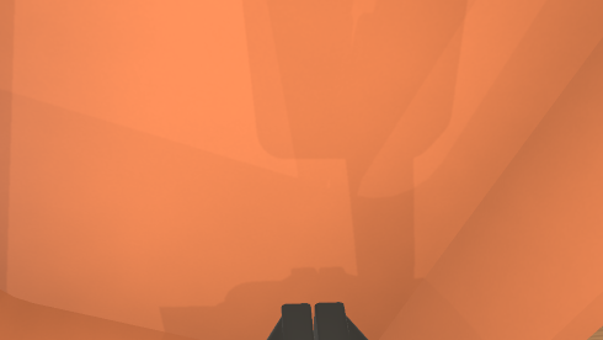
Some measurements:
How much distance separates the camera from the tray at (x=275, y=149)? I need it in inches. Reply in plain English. The tray at (x=275, y=149) sits 3.6 in from the camera.
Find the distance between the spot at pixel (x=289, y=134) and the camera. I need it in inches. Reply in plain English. The z-distance from the camera to the spot at pixel (x=289, y=134) is 3.6 in.
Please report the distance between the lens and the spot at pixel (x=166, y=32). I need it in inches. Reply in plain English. From where the picture was taken, the spot at pixel (x=166, y=32) is about 3.1 in away.
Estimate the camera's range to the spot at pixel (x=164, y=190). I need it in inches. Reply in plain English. The camera is separated from the spot at pixel (x=164, y=190) by 3.8 in.
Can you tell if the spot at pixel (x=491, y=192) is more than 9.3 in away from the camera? no
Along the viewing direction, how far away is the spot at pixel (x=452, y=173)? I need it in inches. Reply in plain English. In this image, the depth of the spot at pixel (x=452, y=173) is roughly 3.8 in.
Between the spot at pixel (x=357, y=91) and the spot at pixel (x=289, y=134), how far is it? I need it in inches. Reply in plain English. The distance separating the spot at pixel (x=289, y=134) and the spot at pixel (x=357, y=91) is roughly 0.7 in.
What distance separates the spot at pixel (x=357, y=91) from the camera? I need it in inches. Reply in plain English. The spot at pixel (x=357, y=91) lies at roughly 3.4 in from the camera.
